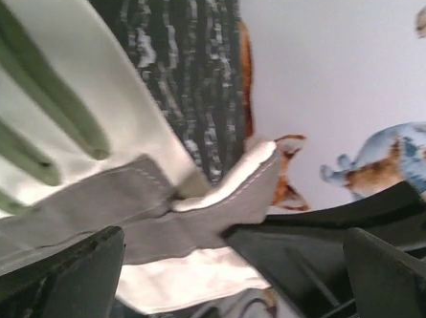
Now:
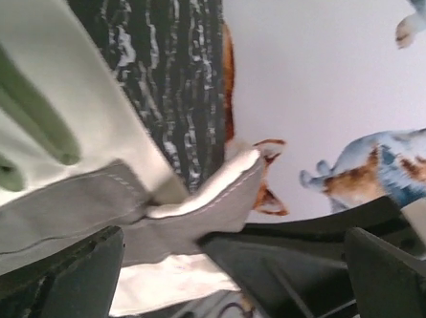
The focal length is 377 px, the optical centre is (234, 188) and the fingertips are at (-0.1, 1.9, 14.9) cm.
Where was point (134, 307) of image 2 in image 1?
[164, 304]
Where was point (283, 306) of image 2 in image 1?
[309, 294]
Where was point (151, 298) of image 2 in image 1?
[181, 294]
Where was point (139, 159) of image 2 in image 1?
[163, 155]
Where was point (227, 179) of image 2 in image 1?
[246, 170]
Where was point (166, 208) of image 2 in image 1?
[190, 201]
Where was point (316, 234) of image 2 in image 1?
[336, 222]
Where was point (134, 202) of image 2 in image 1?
[160, 196]
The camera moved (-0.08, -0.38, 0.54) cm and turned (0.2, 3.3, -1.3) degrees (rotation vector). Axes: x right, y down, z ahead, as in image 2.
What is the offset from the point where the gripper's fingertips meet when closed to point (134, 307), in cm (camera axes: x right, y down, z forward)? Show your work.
Match in image 1: (164, 304)
Lens distortion: small
Corrected for the turn = (164, 304) rotated by (-0.2, -3.3, 1.3) degrees = (139, 305)
Shift in x = 139 - 134 = 5 px, too small to triangulate
Depth by eye: about 27.1 cm
Right of the camera: about -7.3 cm
Down from the camera: about 8.7 cm
From the fingertips = (right, down, depth) - fingertips = (-7.3, 8.7, 27.1) - (-0.1, 1.9, 14.9) = (-7.2, 6.8, 12.2) cm
Between the fingers? no
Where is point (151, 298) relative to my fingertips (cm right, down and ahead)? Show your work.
Match in image 1: (181, 294)
Lens distortion: small
Corrected for the turn = (181, 294) rotated by (-0.2, -3.3, 1.3) degrees = (156, 295)
Shift in x = 156 - 151 = 5 px, too small to triangulate
Depth by eye: about 26.7 cm
Right of the camera = (x - centre x) * depth / focal length = (151 - 234) * 26.7 / 377 = -5.9 cm
Down from the camera = (y - centre y) * depth / focal length = (298 - 188) * 26.7 / 377 = 7.8 cm
From the fingertips = (right, down, depth) - fingertips = (-5.9, 7.8, 26.7) - (-0.1, 1.9, 14.9) = (-5.8, 5.9, 11.8) cm
Between the fingers? no
